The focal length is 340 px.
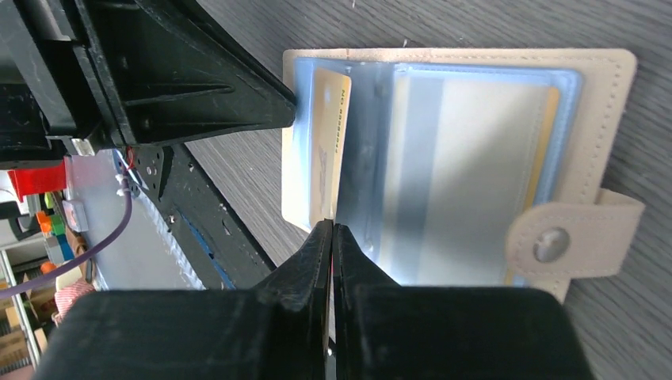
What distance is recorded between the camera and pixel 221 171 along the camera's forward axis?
0.895ft

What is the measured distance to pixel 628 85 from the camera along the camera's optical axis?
0.324 feet

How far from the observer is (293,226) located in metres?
0.225

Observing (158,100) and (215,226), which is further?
(215,226)

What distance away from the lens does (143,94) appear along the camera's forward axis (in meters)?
0.151

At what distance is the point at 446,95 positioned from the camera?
0.132 meters

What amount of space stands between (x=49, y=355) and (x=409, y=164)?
13.2cm

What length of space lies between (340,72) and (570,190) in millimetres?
105

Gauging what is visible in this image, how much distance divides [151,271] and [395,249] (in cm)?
39.5

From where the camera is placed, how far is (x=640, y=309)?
0.110 metres

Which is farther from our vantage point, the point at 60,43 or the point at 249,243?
the point at 249,243

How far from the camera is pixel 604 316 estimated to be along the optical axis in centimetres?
11.7

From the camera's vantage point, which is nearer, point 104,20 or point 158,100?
point 104,20

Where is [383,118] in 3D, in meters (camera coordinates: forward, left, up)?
(0.151, -0.020, 0.032)

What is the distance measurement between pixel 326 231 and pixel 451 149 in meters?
0.059

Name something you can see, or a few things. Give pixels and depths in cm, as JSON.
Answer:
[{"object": "orange-yellow credit card", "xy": [326, 135], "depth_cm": 16.0}]

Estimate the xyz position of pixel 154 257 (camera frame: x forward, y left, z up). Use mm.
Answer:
(422, 228, -82)

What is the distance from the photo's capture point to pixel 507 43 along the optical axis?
0.394ft
